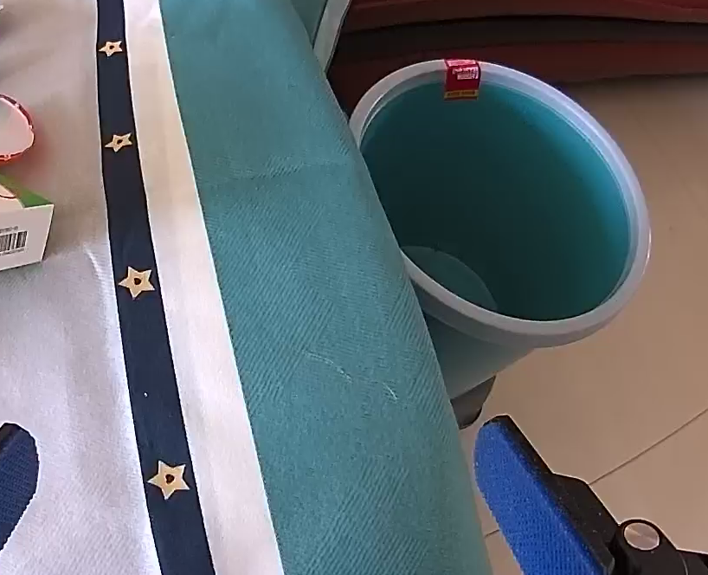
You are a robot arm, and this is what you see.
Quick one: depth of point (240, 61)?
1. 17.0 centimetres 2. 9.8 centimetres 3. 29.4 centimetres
3
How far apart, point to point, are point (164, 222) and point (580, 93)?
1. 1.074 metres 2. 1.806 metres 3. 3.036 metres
1
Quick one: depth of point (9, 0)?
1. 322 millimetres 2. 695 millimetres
1
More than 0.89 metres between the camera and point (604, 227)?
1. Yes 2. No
2
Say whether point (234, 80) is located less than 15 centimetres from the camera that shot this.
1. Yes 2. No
2
